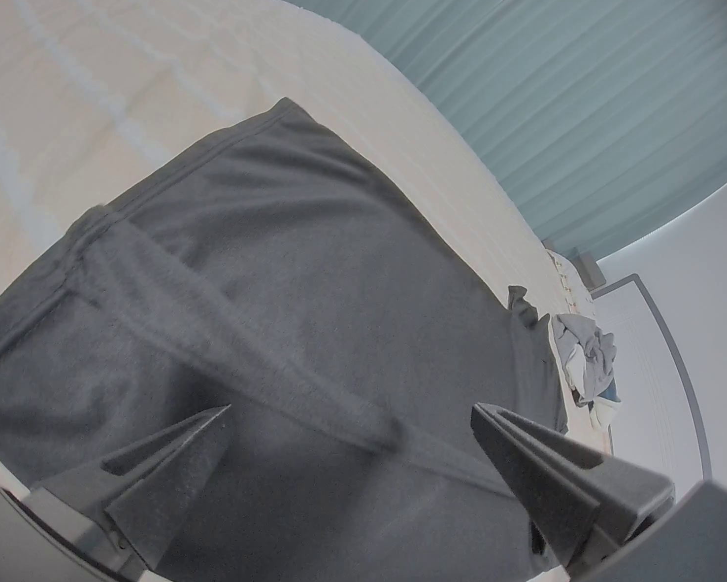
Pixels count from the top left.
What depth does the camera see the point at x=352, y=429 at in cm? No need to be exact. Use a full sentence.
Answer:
Along the camera's viewing axis, the point at x=352, y=429 is 12 centimetres out.
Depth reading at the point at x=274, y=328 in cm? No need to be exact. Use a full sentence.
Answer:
In this image, the depth of the point at x=274, y=328 is roughly 12 centimetres.
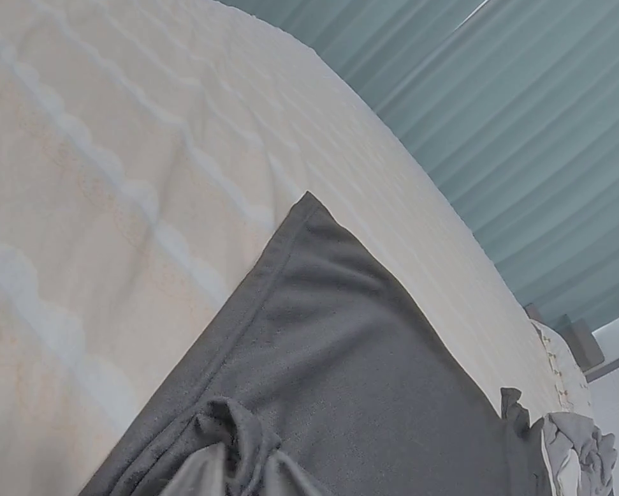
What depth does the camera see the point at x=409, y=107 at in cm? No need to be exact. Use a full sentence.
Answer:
Along the camera's viewing axis, the point at x=409, y=107 is 149 centimetres out.
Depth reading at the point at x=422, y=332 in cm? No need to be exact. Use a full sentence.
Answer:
In this image, the depth of the point at x=422, y=332 is roughly 29 centimetres.
